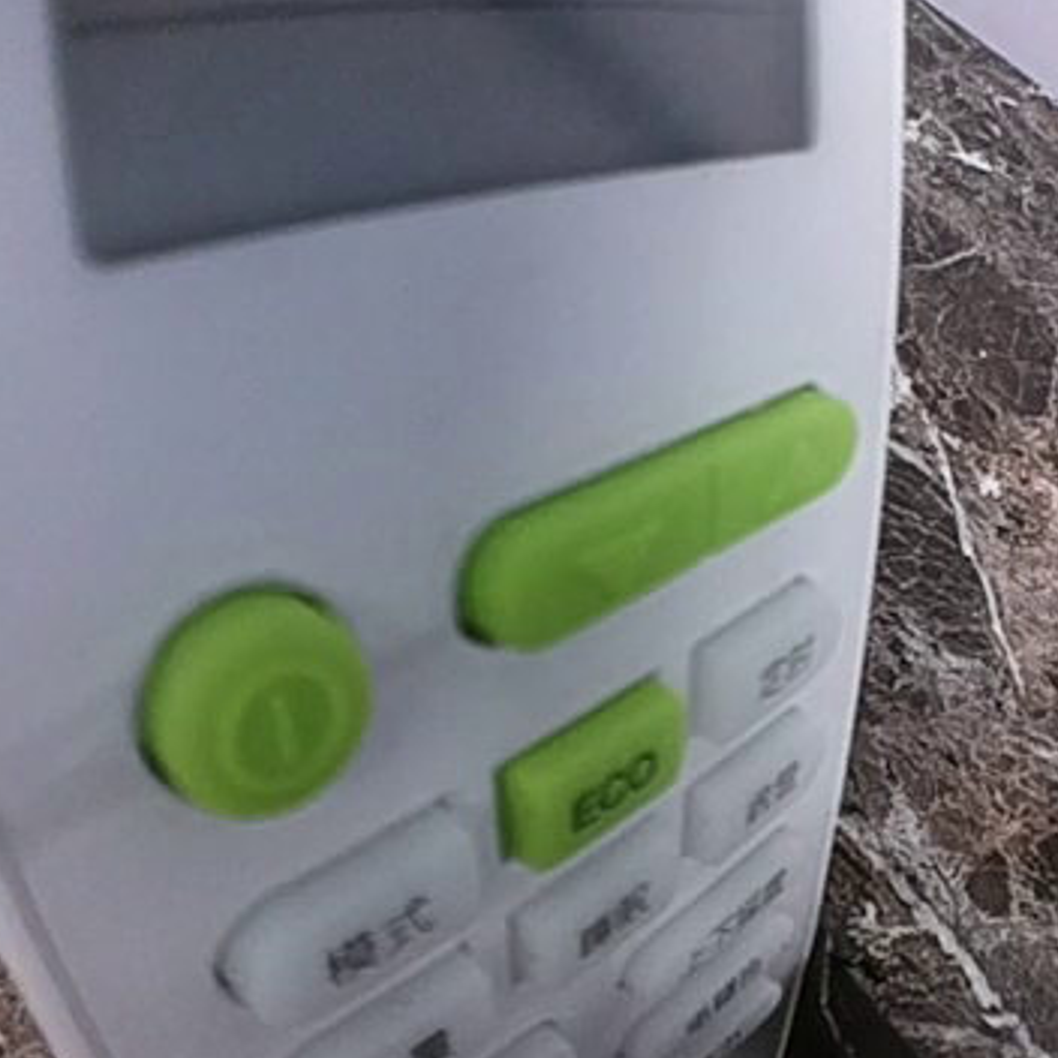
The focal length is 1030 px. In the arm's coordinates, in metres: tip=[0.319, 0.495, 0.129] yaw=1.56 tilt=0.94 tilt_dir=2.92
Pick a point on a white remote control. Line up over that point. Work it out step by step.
White remote control: at (323, 184)
Going straight down, the gripper lands at: (528, 995)
Error right in the picture ≈ -0.028 m
Error up in the picture ≈ 0.036 m
Picture right, in the arm's axes = (cos(yaw), sin(yaw)) = (cos(1.56), sin(1.56)) = (0.011, 1.000)
Picture up, in the arm's axes = (-sin(yaw), cos(yaw)) = (-1.000, 0.011)
Move = error right × picture right + error up × picture up = -0.028 × (0.011, 1.000) + 0.036 × (-1.000, 0.011) = (-0.036, -0.028) m
New position = tip + move = (0.319, 0.495) + (-0.036, -0.028) = (0.283, 0.467) m
Length of the move = √((-0.036)² + (-0.028)²) = 0.046 m
Lined up before moving (within 0.02 m)? 0.046 ≥ 0.02, so no
